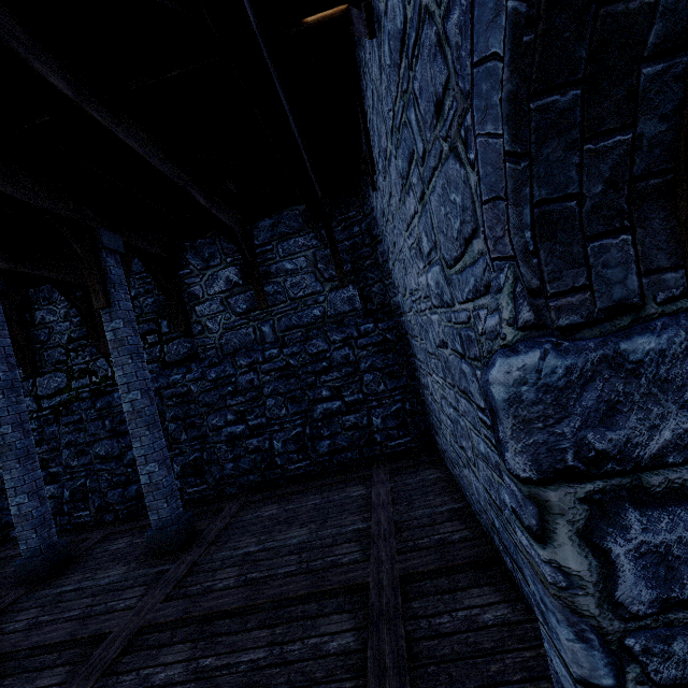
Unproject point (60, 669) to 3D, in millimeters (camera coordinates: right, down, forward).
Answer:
(-2935, 3370, 3564)

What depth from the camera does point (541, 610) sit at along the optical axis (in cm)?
162

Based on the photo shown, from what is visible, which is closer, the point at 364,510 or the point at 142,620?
the point at 142,620

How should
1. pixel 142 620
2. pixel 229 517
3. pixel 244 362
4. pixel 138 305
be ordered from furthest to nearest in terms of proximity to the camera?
1. pixel 138 305
2. pixel 244 362
3. pixel 229 517
4. pixel 142 620

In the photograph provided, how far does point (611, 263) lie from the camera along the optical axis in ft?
4.14

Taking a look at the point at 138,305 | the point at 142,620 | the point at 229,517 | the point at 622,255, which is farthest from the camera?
the point at 138,305

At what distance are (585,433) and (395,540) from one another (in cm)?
363

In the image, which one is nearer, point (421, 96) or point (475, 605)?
point (421, 96)

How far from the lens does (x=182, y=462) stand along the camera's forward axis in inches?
302

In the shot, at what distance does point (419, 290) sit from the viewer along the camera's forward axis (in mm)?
4191

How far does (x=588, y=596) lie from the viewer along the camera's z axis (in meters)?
1.31

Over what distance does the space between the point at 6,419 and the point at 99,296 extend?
281cm

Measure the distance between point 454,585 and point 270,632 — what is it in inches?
72.0

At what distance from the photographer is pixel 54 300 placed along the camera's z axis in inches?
340

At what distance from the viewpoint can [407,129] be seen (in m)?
2.73

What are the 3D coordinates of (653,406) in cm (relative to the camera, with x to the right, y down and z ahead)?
(114, 23, 127)

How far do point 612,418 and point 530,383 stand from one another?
0.31 meters

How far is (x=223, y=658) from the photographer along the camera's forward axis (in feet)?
10.3

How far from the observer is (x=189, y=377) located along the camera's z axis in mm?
7910

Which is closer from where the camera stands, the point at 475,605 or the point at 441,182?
the point at 441,182

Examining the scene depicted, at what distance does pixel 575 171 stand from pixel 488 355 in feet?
2.46

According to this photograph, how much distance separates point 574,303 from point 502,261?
32 centimetres

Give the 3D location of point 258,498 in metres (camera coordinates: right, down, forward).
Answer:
(-1.71, 3.09, 6.89)
